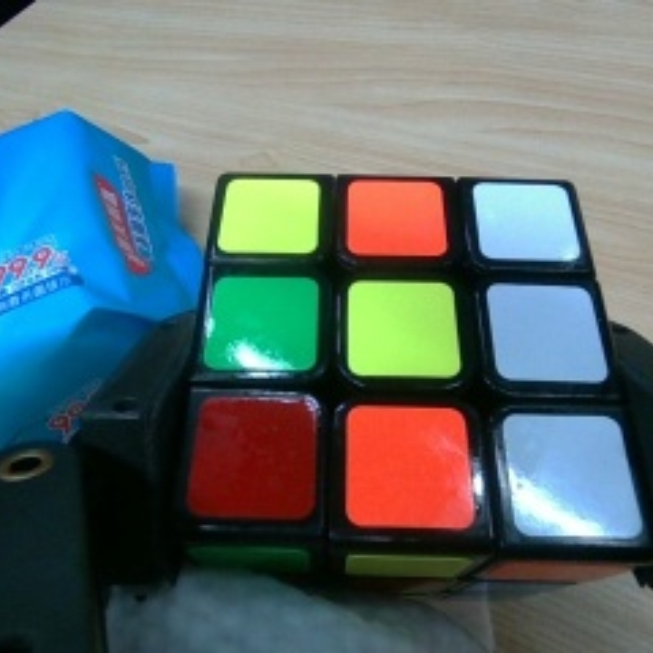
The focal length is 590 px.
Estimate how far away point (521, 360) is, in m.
0.079
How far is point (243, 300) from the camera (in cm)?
8.3
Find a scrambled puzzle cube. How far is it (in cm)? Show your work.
Location: (404, 338)
Opposite edges: (191, 380), (618, 388)
Size in the image = sqrt((618 - 191)^2 + (388 - 380)^2) = 427 px
Actual size ≈ 5.6 cm
Depth = focal length * actual size / size in the image = 590 * 5.6 / 427 = 7.7 cm
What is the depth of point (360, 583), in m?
0.080
